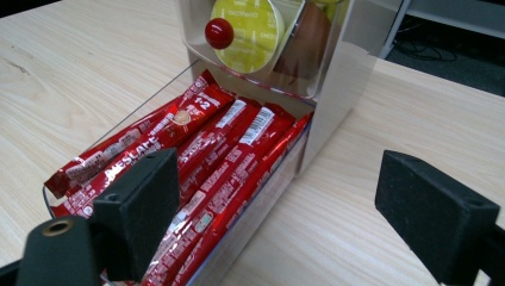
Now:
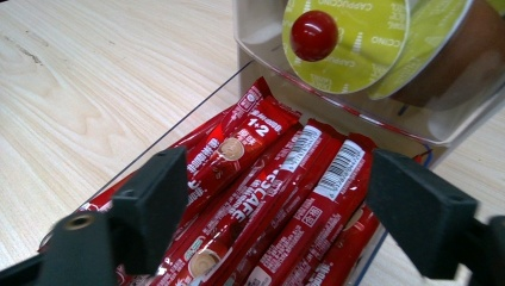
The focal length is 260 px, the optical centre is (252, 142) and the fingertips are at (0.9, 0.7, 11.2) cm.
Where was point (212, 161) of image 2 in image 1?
[167, 125]
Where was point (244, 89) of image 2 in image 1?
[195, 80]
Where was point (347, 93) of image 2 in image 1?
[254, 72]
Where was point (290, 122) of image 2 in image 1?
[226, 100]
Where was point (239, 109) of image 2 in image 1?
[189, 92]
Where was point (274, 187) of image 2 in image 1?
[210, 139]
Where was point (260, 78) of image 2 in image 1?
[205, 70]
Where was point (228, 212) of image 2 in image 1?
[179, 159]
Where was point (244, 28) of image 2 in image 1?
[189, 33]
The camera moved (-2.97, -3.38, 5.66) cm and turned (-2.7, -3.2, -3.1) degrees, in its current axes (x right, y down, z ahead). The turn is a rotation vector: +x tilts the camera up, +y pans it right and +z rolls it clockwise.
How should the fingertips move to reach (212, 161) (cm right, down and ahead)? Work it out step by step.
Match in image 1: (167, 125)
Lens distortion: small
Without the rotation = (167, 125) rotated by (2.7, 3.2, 3.1) degrees = (184, 109)
Parallax in y = 109 − 161 = -52 px
Pixels from centre = 109 − 142 = -33 px
Depth = (focal length × move down − pixels from centre × move ahead) ÷ parallax = (260 × (-3.38) − (-33) × 5.66) ÷ (-52) = (-878.8 − (-186.78)) ÷ (-52) = -692.02 ÷ (-52) = 13.3 cm
Right of the camera = (x − centre x) × depth ÷ focal length = (212 − 252) × 13.3 ÷ 260 = -2.0 cm
Down from the camera = (y − centre y) × depth ÷ focal length = (161 − 142) × 13.3 ÷ 260 = 1.0 cm
From the fingertips = (right, down, depth) − fingertips = (-2.0, 1.0, 13.3) − (0.9, 0.7, 11.2) = (-2.9, 0.3, 2.1) cm
If I closed now, would that point be between the fingertips? no
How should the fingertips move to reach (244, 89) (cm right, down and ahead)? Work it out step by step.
Match in image 1: (195, 80)
Lens distortion: small
Without the rotation = (195, 80) rotated by (2.7, 3.2, 3.1) degrees = (213, 65)
Parallax in x = 213 − 244 = -31 px
Pixels from centre = 213 − 252 = -39 px
Depth = (focal length × move right − pixels from centre × move ahead) ÷ parallax = (260 × (-2.97) − (-39) × 5.66) ÷ (-31) = (-772.2 − (-220.74)) ÷ (-31) = -551.46 ÷ (-31) = 17.8 cm
Right of the camera = (x − centre x) × depth ÷ focal length = (244 − 252) × 17.8 ÷ 260 = -0.5 cm
Down from the camera = (y − centre y) × depth ÷ focal length = (89 − 142) × 17.8 ÷ 260 = -3.6 cm
From the fingertips = (right, down, depth) − fingertips = (-0.5, -3.6, 17.8) − (0.9, 0.7, 11.2) = (-1.4, -4.3, 6.6) cm
If I closed now, would that point be between the fingertips? no
